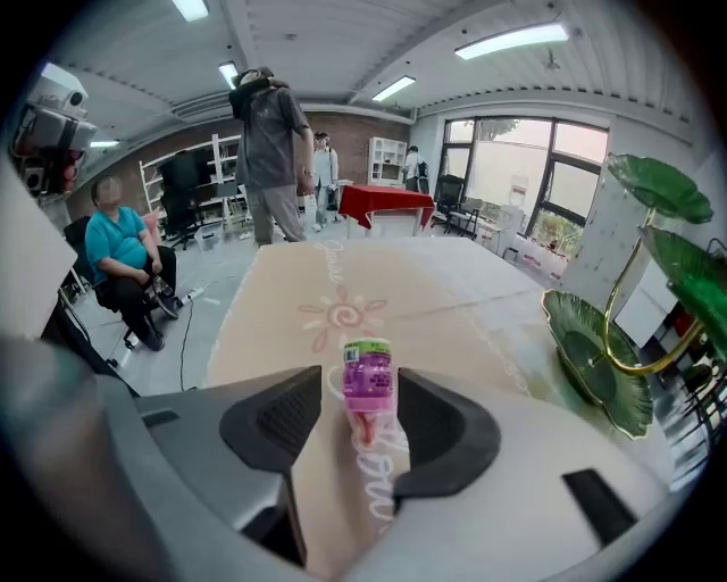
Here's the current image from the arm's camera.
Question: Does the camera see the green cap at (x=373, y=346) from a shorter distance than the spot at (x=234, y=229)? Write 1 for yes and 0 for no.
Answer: 1

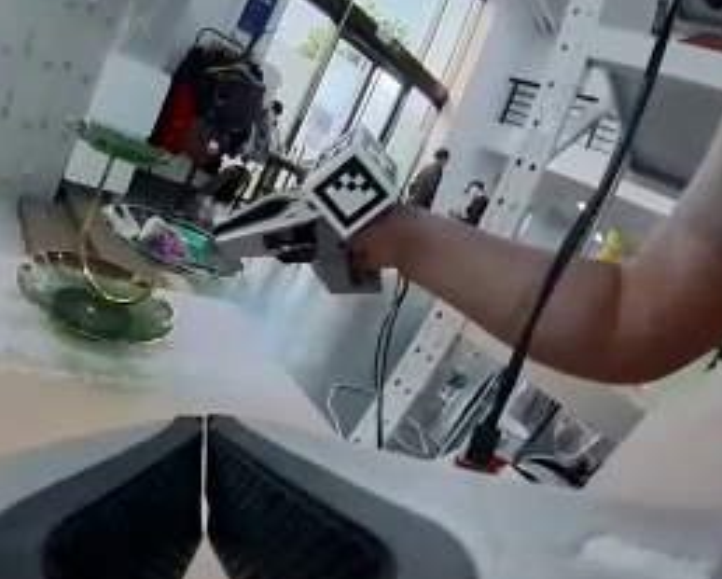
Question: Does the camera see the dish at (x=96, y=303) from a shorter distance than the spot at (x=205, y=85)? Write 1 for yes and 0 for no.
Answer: 1

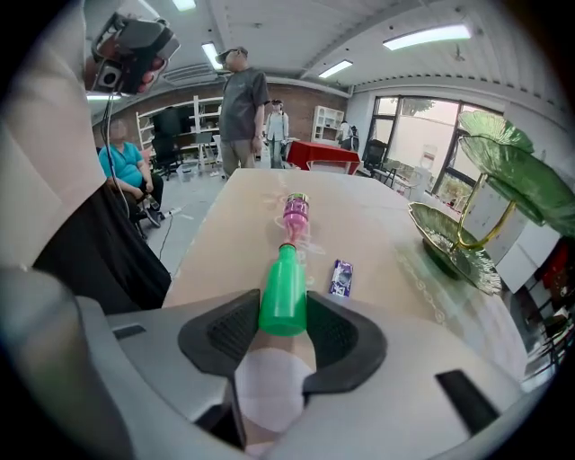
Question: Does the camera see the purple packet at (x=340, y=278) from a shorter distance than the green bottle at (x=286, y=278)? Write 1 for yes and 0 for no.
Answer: 0

